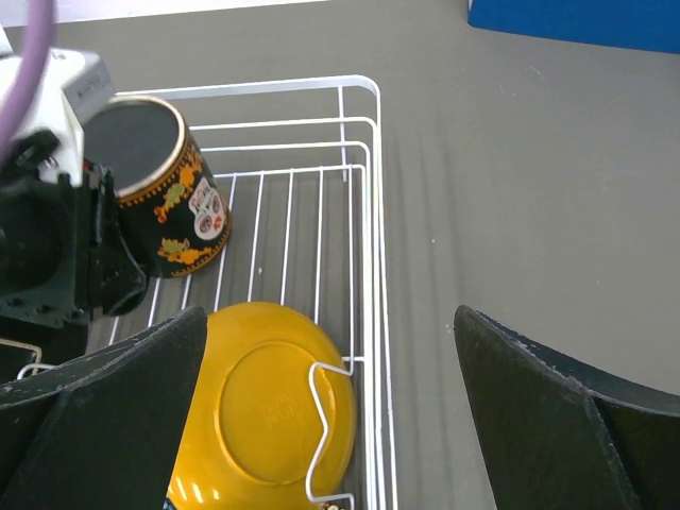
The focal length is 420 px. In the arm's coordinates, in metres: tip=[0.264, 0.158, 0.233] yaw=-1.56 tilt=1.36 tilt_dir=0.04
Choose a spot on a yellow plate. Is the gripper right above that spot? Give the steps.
Yellow plate: at (253, 429)
Going straight down, the gripper lands at: (362, 407)
Gap right in the image ≈ -0.060 m
Gap up in the image ≈ -0.026 m
Image right, in the arm's axes = (cos(yaw), sin(yaw)) = (cos(-1.56), sin(-1.56)) = (0.011, -1.000)
Image up, in the arm's axes = (-sin(yaw), cos(yaw)) = (1.000, 0.011)
Move = gap right · image right + gap up · image up = -0.060 · (0.011, -1.000) + (-0.026) · (1.000, 0.011) = (-0.027, 0.060) m
New position = tip + move = (0.264, 0.158) + (-0.027, 0.060) = (0.237, 0.218) m
Length of the move = √((-0.027)² + 0.060²) = 0.066 m
Lined up (within 0.02 m)? 0.066 ≥ 0.02, so no
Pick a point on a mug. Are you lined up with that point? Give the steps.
Mug: at (173, 213)
Going straight down, the gripper lands at: (362, 407)
Gap right in the image ≈ -0.133 m
Gap up in the image ≈ 0.124 m
Image right, in the arm's axes = (cos(yaw), sin(yaw)) = (cos(-1.56), sin(-1.56)) = (0.011, -1.000)
Image up, in the arm's axes = (-sin(yaw), cos(yaw)) = (1.000, 0.011)
Move = gap right · image right + gap up · image up = -0.133 · (0.011, -1.000) + 0.124 · (1.000, 0.011) = (0.123, 0.134) m
New position = tip + move = (0.264, 0.158) + (0.123, 0.134) = (0.387, 0.292) m
Length of the move = √(0.123² + 0.134²) = 0.182 m
Lined up (within 0.02 m)? 0.182 ≥ 0.02, so no
